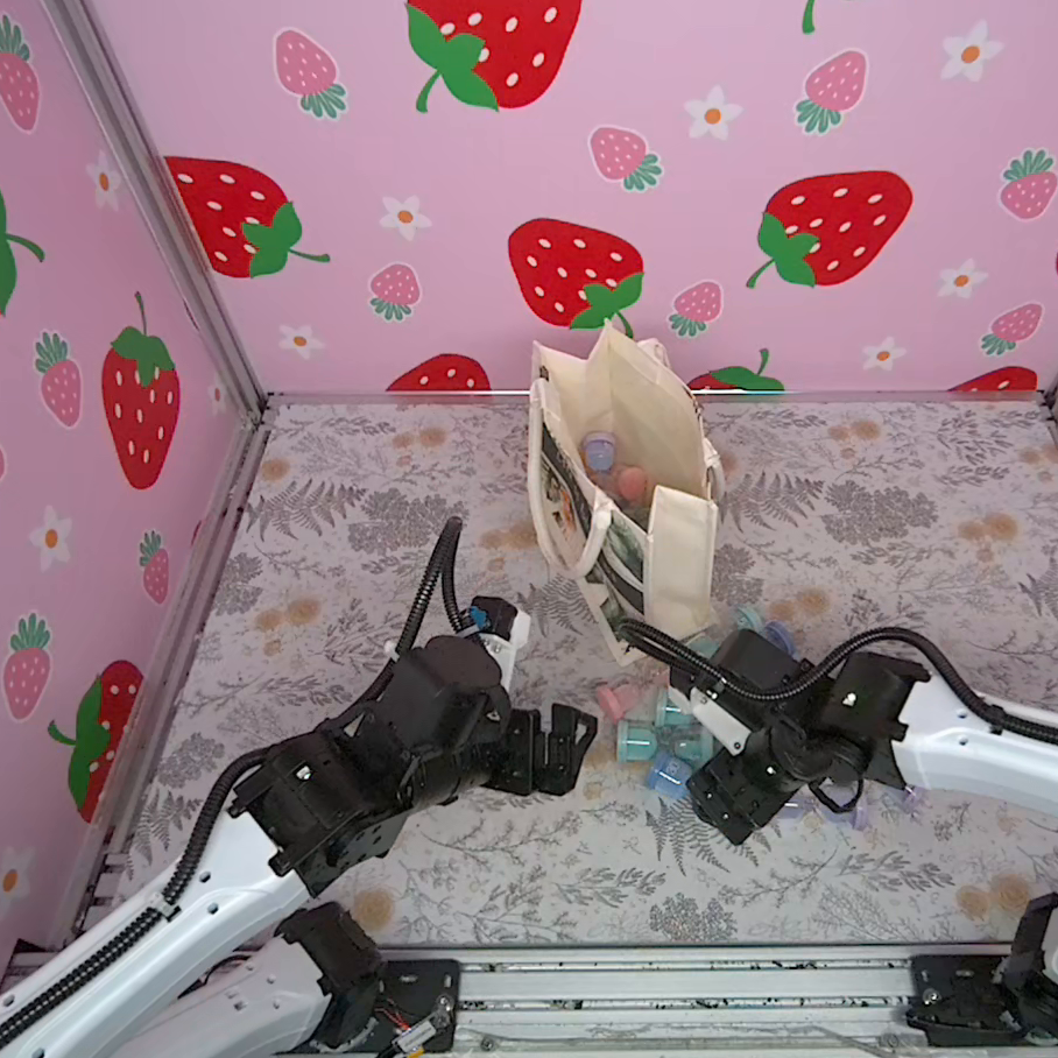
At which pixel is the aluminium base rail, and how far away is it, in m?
(935, 1032), 0.737 m
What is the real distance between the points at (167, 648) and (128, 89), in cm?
63.8
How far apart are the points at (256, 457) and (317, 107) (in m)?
0.481
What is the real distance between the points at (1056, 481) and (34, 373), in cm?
120.8
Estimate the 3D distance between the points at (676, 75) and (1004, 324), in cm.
58.4
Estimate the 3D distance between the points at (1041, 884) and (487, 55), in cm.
101.0
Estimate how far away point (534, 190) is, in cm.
103.0
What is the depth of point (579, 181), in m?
1.014
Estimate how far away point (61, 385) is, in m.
0.849
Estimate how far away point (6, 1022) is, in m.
0.418
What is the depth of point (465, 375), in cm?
125.3
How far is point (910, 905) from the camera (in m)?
0.812
